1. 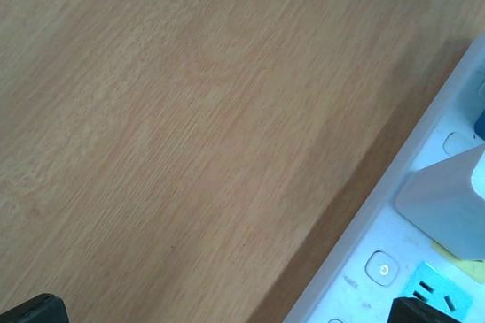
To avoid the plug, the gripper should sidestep left.
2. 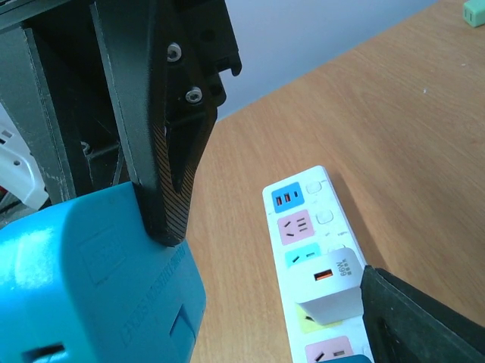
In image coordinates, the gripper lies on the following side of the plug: right.
